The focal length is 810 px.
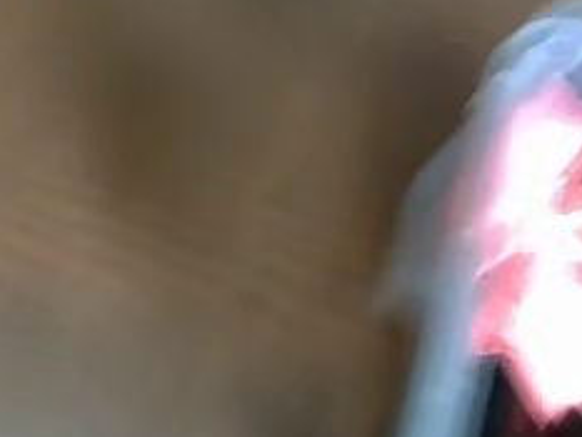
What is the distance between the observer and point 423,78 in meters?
0.423

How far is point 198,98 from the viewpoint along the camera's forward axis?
0.390 m

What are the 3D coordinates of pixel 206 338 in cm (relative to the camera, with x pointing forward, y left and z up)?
(36.6, 3.8, -5.3)

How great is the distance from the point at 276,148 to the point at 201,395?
0.395 ft

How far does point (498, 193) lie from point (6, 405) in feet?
0.709

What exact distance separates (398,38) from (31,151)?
196 mm

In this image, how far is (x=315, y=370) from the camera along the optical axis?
37.5 cm

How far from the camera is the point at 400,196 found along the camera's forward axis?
1.329ft

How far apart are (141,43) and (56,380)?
0.533 feet

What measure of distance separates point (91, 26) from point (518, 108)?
212mm

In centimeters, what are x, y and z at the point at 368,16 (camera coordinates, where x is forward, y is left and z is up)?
(42.3, -4.0, 10.7)

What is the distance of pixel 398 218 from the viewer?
1.318ft

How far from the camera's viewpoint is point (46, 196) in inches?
14.25

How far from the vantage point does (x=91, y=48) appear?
15.05 inches

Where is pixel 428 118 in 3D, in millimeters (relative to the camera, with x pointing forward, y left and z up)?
(418, -70, 52)

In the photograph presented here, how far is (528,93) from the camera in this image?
282 mm

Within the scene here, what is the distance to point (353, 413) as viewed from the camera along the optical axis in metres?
0.375

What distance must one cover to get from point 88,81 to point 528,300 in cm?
22.3
